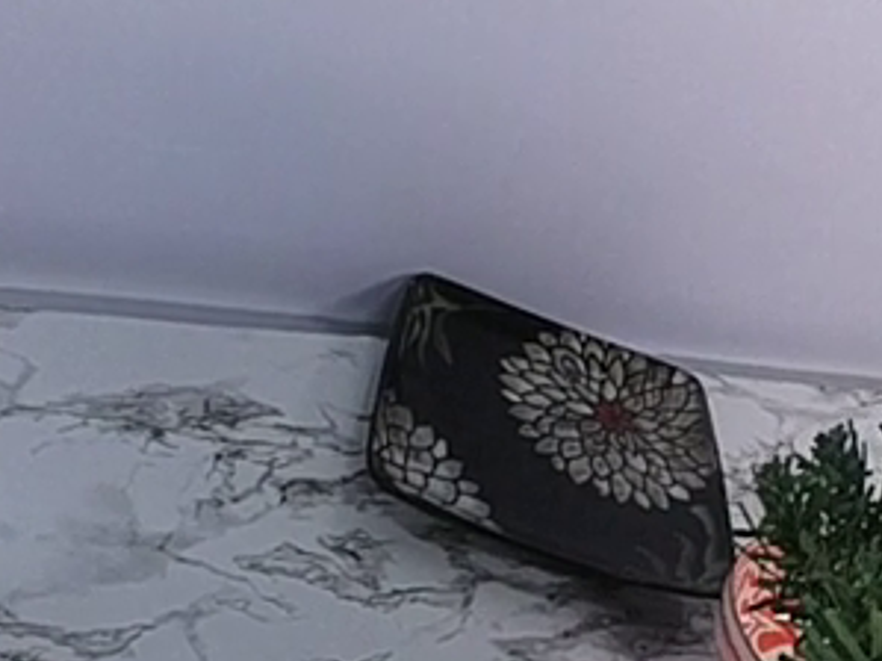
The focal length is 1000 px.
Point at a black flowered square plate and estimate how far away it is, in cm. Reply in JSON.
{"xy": [529, 429], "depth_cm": 53.0}
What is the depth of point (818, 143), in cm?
61.0
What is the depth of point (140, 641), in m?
0.355
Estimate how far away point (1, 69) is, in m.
0.424
